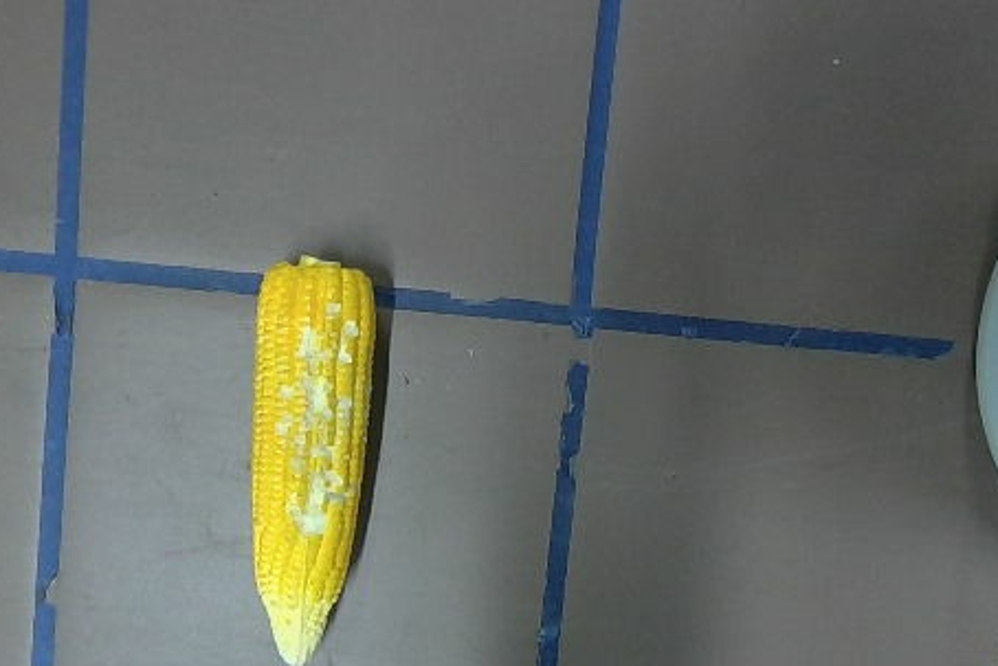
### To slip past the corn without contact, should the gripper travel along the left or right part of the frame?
right

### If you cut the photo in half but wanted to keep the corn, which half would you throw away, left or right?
right

